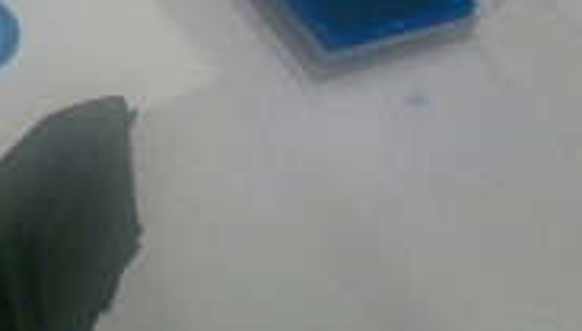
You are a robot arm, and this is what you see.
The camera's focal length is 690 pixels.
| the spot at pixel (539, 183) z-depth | 25.5 centimeters. |
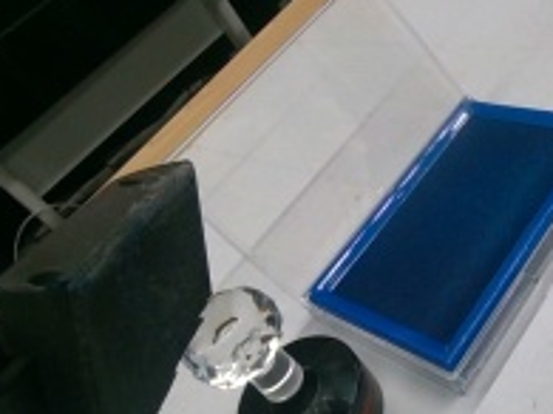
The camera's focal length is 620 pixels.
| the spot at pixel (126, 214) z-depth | 8.8 centimeters. |
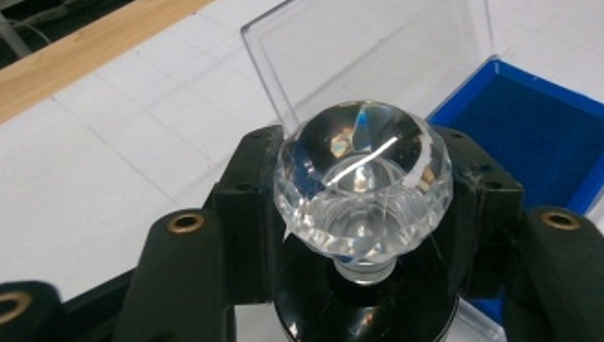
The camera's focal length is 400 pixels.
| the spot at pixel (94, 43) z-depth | 34.8 centimeters. |
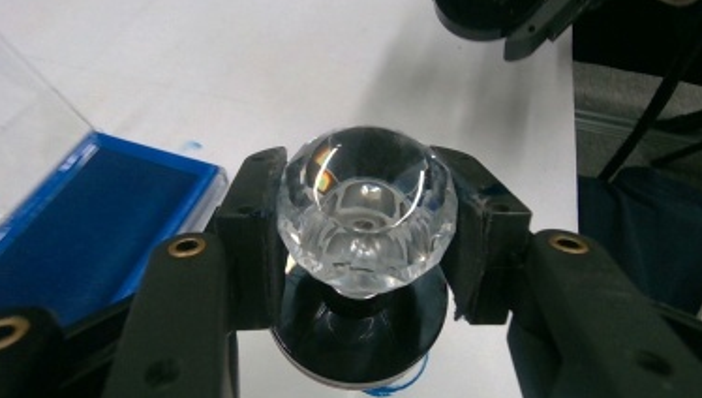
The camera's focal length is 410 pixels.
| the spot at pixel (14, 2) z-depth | 34.2 centimeters. |
